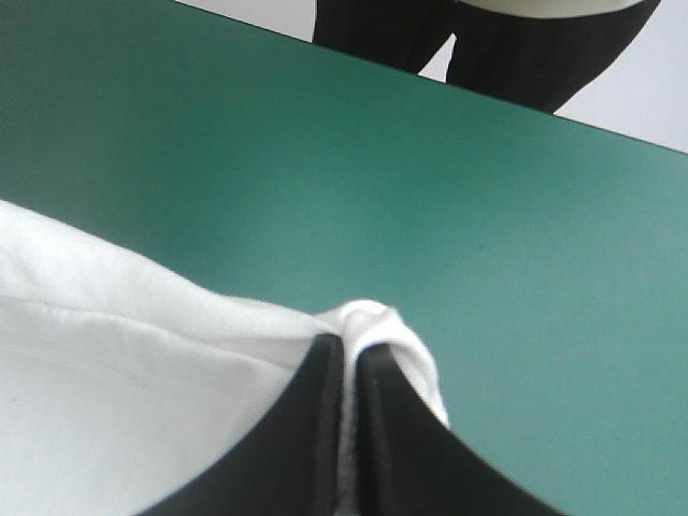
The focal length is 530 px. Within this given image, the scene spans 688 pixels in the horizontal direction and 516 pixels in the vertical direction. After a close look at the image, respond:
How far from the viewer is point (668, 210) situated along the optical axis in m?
0.415

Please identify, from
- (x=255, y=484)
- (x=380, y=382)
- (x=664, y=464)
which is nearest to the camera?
(x=255, y=484)

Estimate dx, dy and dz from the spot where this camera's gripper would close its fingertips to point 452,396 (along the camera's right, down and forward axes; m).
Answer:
(0.067, 0.070, 0.212)

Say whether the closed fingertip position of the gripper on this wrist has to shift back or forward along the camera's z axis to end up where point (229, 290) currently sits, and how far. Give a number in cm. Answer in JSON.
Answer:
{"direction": "forward", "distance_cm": 23.8}

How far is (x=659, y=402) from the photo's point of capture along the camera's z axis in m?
0.345

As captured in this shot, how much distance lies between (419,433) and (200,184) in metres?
0.343

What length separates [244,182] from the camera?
0.399 meters

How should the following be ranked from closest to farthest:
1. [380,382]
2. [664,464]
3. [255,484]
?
[255,484]
[380,382]
[664,464]

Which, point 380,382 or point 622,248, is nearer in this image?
point 380,382

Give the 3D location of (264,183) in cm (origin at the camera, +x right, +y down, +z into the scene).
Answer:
(-5.8, -3.7, 39.9)

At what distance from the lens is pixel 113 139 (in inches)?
15.93

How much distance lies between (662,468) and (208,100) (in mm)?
405

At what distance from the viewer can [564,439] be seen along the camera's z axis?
0.329 m

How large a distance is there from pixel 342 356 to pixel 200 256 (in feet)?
0.928

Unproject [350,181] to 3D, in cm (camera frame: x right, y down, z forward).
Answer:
(0.6, -3.9, 40.2)

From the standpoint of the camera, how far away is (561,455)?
32.4cm

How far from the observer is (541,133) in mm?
439

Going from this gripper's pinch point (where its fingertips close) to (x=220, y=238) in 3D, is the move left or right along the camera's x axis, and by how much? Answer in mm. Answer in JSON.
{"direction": "left", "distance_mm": 88}

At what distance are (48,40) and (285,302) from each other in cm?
29.5

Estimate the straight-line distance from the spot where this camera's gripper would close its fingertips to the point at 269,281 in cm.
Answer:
24.9

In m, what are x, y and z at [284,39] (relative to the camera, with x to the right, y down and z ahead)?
(-0.050, -0.167, 0.458)

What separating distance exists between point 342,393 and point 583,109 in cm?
126.6

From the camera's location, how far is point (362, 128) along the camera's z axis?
1.395 ft

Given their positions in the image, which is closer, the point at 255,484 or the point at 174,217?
the point at 255,484

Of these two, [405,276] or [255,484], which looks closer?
[255,484]

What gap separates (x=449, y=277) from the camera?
1.223ft

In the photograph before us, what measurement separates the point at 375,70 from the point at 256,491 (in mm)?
427
